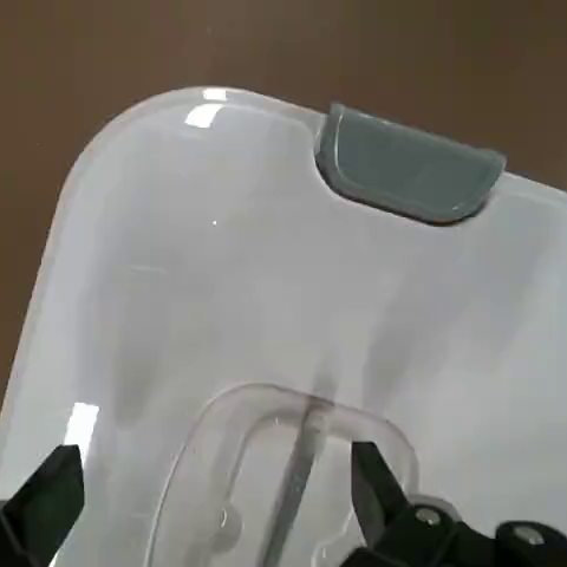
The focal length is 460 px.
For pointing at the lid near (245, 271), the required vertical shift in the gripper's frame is up.
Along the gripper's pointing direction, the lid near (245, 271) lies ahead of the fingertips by 0.02 m.
